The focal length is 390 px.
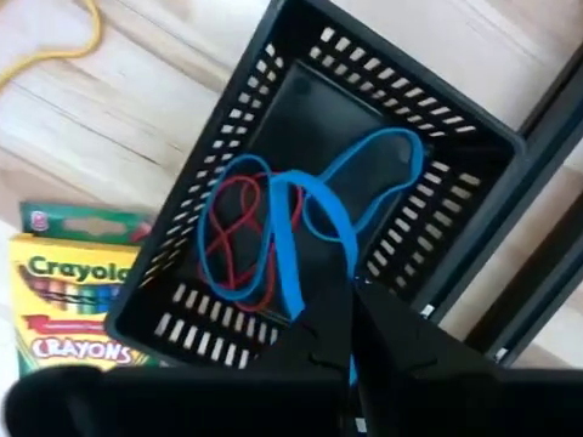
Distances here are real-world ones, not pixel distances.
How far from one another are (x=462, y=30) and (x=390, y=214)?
9.8 centimetres

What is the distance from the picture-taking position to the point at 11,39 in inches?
7.27

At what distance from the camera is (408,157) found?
20.3 cm

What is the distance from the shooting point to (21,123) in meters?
0.194

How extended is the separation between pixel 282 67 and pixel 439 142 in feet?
0.278

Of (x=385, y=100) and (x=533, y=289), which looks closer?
(x=385, y=100)

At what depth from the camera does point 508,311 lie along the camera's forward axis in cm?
21.9

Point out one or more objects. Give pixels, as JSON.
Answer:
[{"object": "blue rubber band", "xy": [311, 208]}, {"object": "red band", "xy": [241, 237]}]

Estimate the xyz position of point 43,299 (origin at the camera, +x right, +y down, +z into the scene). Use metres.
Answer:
(-0.128, 0.042, 0.208)

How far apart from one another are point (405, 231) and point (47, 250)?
180 mm

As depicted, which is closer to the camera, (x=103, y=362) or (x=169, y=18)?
(x=169, y=18)

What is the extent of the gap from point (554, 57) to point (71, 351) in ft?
0.978

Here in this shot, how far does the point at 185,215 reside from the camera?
0.568ft

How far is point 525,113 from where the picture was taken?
0.662 ft

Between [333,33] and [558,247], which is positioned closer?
[333,33]

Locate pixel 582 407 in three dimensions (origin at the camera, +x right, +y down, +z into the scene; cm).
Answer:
(2.5, 1.7, 3.3)

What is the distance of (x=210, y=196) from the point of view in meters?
0.189

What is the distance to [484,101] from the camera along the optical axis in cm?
20.0
